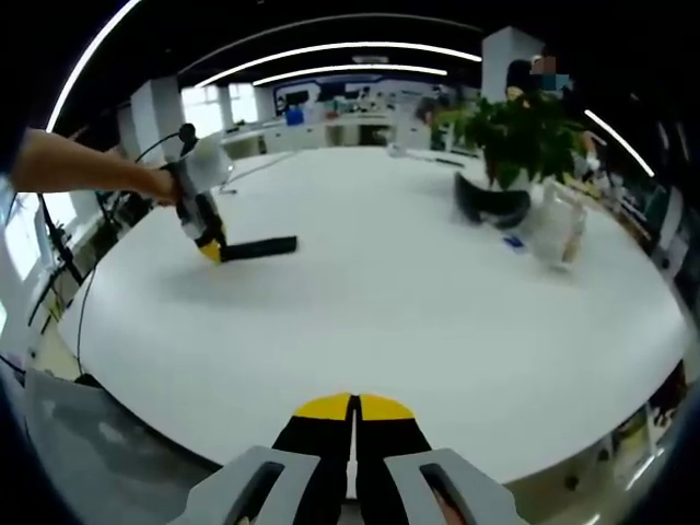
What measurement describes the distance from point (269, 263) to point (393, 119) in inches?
105.88

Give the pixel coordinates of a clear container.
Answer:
(558, 229)

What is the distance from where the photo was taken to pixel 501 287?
0.291 meters

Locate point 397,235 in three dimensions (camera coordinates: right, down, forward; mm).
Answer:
(77, -79, 389)

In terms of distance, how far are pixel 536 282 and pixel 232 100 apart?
567.3 centimetres

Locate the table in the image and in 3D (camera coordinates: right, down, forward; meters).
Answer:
(438,316), at (0.103, 0.043, 0.263)

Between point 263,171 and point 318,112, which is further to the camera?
point 318,112

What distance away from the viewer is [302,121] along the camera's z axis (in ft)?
8.707

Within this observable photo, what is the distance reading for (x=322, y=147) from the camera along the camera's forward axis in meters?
2.320

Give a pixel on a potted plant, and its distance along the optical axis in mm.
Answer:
(514, 141), 311 mm

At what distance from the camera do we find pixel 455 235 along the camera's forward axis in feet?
1.271

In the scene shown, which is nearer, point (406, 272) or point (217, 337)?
point (217, 337)

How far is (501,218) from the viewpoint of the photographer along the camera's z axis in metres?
0.387

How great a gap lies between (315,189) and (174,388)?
1.749ft

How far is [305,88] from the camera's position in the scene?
133.70 inches

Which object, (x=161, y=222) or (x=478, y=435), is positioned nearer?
(x=478, y=435)

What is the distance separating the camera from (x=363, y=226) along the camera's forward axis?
414mm

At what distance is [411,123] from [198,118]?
159.44 inches

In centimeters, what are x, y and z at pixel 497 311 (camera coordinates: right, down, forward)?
(19.0, 3.9, 26.1)

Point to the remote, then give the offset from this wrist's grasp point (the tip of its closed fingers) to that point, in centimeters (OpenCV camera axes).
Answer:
(259, 249), offset (-16.4, -10.7, 22.9)

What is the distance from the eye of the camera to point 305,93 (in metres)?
3.476
